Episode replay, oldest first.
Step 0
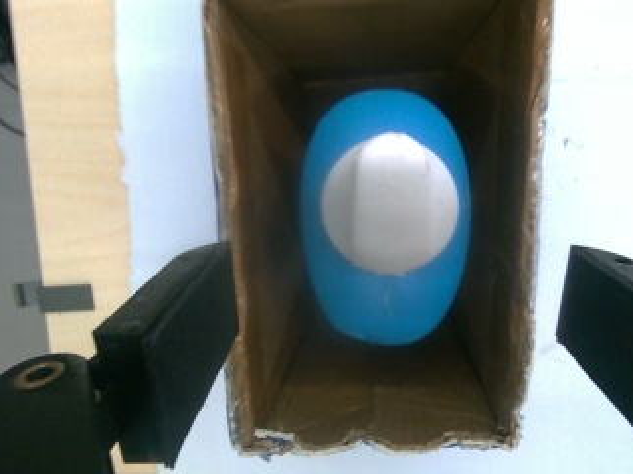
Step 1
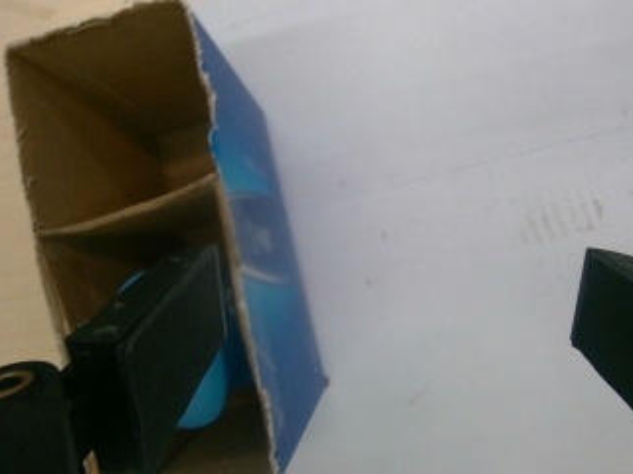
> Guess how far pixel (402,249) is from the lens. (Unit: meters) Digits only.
0.367
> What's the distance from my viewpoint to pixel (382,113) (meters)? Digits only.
0.380
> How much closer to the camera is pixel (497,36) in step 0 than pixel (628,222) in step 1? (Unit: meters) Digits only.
0.194
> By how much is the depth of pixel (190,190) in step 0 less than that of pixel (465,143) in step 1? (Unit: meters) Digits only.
0.051
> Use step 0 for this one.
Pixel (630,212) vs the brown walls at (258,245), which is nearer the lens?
brown walls at (258,245)
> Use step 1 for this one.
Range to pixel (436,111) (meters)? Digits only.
0.373
